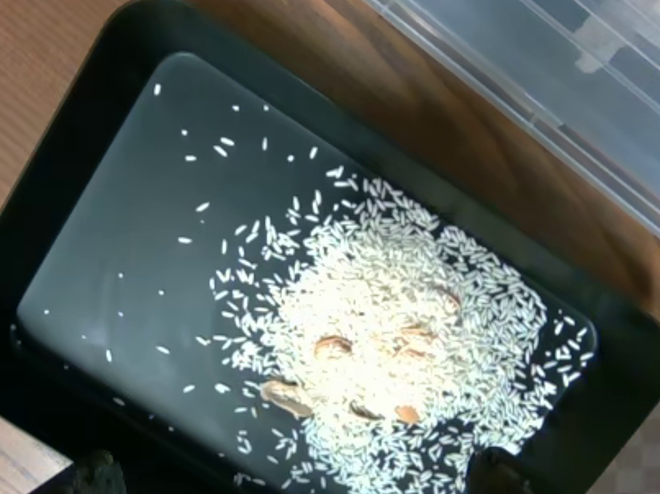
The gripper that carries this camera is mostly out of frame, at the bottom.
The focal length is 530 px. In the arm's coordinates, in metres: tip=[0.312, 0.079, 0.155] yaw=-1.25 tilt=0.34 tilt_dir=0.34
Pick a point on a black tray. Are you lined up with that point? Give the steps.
Black tray: pixel (45, 380)
Where the gripper would land: (290, 321)
Gap right in the image ≈ -0.121 m
Gap up in the image ≈ -0.031 m
Image right, in the arm's axes = (cos(yaw), sin(yaw)) = (cos(-1.25), sin(-1.25)) = (0.315, -0.949)
Image up, in the arm's axes = (-sin(yaw), cos(yaw)) = (0.949, 0.315)
Move = gap right * image right + gap up * image up = -0.121 * (0.315, -0.949) + (-0.031) * (0.949, 0.315) = (-0.068, 0.105) m
New position = tip + move = (0.312, 0.079) + (-0.068, 0.105) = (0.244, 0.184) m
Distance to move = sqrt((-0.068)^2 + 0.105^2) = 0.125 m
Lined up (within 0.02 m)? 0.125 >= 0.02, so no
